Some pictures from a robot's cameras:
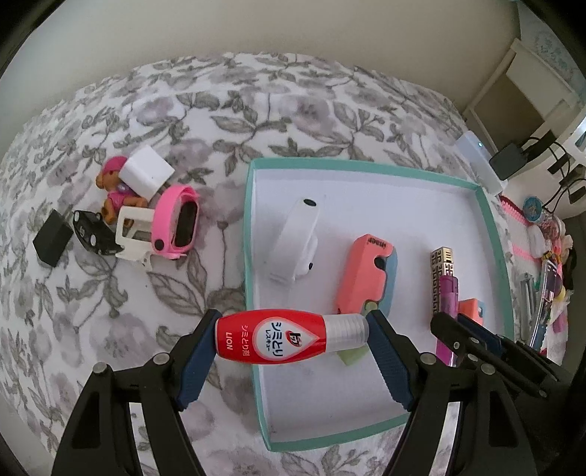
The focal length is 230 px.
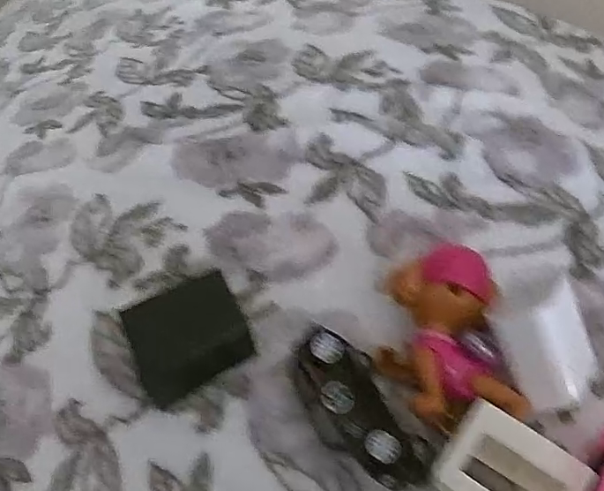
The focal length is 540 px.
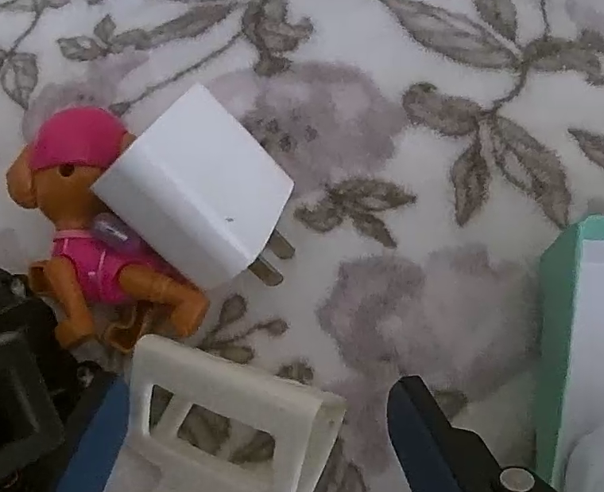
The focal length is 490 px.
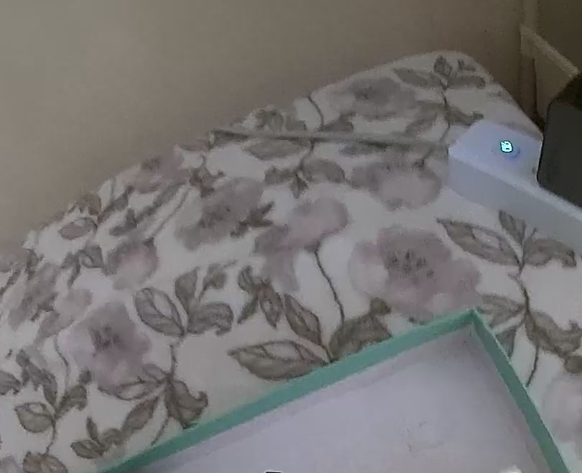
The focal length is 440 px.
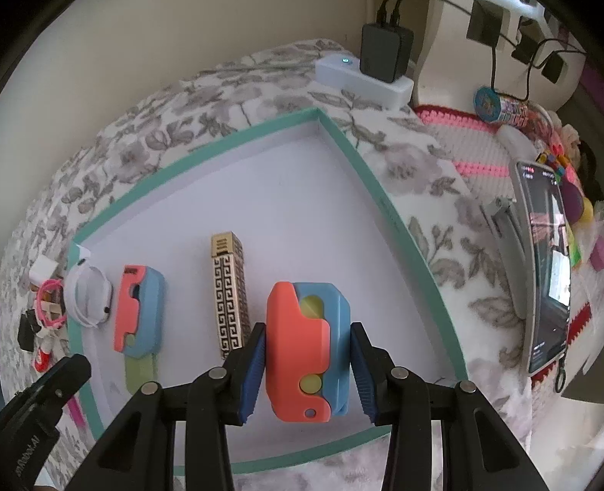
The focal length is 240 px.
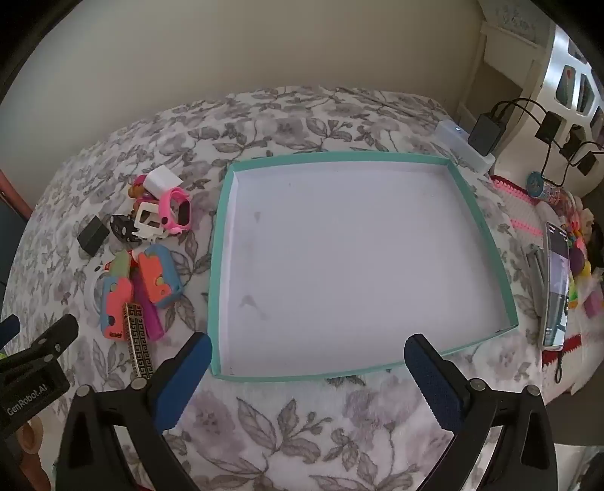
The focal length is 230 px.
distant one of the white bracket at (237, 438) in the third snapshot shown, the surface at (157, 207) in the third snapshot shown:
the white bracket at (237, 438) in the third snapshot shown
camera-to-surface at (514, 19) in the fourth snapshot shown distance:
40.6cm
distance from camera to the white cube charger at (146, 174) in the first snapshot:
16.3cm
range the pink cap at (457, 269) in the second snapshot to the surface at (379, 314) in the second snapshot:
4.7cm
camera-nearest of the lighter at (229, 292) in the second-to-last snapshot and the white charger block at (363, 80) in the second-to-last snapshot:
the lighter
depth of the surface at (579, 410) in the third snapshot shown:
12.0cm
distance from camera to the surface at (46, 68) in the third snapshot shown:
18.7cm
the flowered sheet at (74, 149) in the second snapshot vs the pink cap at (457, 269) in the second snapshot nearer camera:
the pink cap
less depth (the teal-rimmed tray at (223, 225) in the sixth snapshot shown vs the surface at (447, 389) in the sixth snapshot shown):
the surface at (447, 389) in the sixth snapshot shown
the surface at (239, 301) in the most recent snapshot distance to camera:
20.8cm
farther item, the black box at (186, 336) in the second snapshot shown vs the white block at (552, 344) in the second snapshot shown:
the black box
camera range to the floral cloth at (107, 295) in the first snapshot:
15.5cm
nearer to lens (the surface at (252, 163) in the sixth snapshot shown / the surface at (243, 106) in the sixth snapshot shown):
the surface at (252, 163) in the sixth snapshot shown
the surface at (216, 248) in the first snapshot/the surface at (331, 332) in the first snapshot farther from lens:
the surface at (216, 248) in the first snapshot
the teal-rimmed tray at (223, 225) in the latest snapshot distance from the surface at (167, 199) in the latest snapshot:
7.4cm
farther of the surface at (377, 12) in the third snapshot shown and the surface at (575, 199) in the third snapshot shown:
the surface at (377, 12) in the third snapshot shown
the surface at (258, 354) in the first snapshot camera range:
9.2cm
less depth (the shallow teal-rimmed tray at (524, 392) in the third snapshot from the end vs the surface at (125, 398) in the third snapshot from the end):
the shallow teal-rimmed tray at (524, 392) in the third snapshot from the end
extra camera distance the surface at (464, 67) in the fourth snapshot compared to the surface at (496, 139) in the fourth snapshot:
11.3cm
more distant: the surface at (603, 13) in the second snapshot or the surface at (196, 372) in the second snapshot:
the surface at (603, 13) in the second snapshot
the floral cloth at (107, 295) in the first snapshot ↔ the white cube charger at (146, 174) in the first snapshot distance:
11.6cm
